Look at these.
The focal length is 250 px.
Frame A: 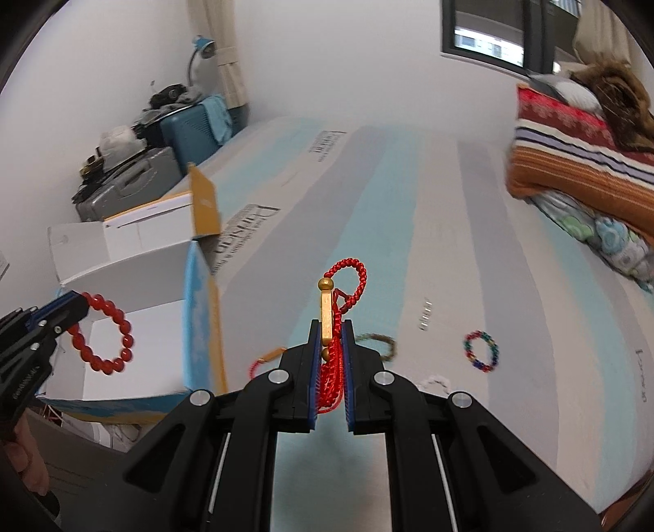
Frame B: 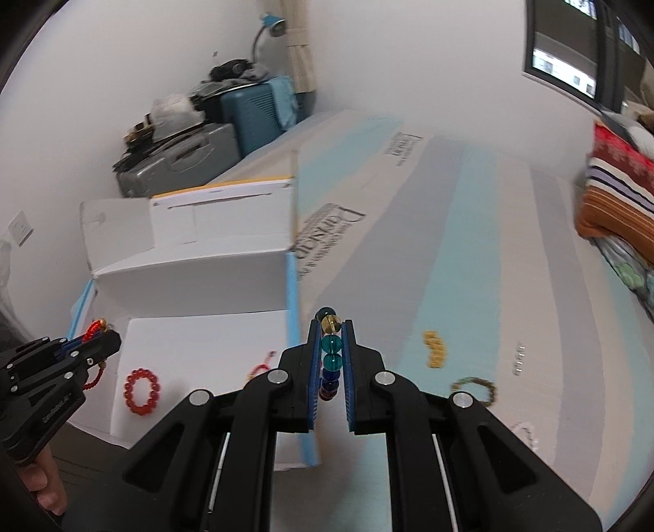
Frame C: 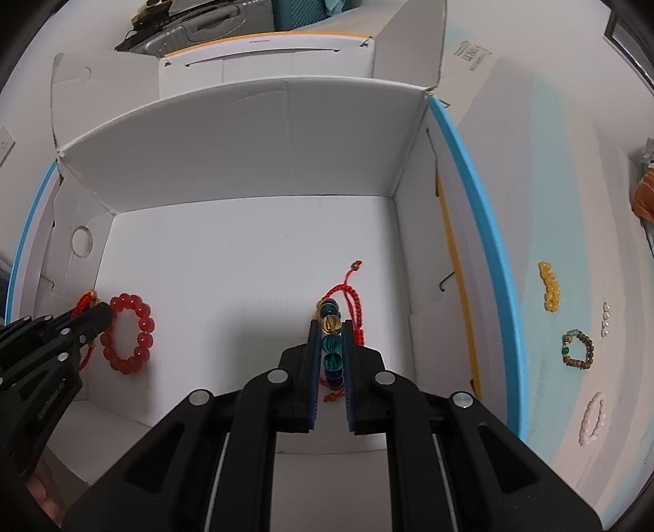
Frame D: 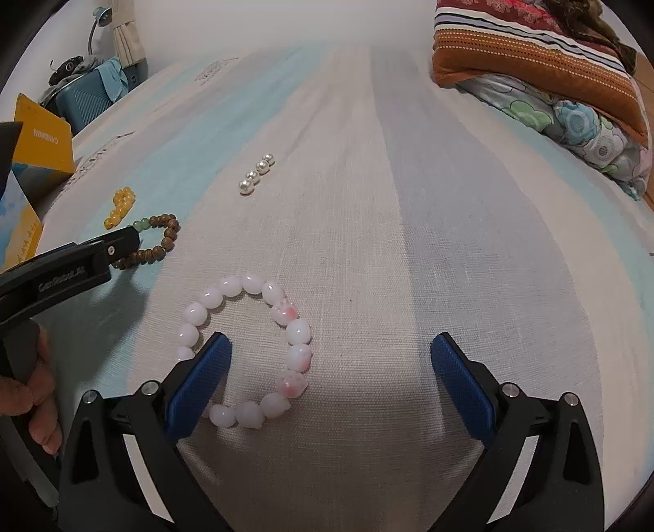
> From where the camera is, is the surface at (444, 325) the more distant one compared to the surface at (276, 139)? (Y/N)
N.
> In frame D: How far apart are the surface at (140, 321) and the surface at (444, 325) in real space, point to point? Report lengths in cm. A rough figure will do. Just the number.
17
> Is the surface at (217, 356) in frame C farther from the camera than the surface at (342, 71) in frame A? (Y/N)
N.
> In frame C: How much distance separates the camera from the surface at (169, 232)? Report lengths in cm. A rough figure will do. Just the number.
21
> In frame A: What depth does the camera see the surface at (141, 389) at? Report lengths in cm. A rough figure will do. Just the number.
27
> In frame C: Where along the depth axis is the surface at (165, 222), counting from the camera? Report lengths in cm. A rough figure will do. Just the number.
21
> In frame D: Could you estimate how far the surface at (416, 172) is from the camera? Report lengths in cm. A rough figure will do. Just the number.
20
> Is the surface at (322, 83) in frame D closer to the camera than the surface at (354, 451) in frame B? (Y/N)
N.
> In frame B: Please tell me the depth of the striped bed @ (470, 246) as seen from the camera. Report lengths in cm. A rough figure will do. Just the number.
49
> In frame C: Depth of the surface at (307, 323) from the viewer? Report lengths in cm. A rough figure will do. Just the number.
19
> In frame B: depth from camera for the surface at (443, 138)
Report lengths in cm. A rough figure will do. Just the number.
88
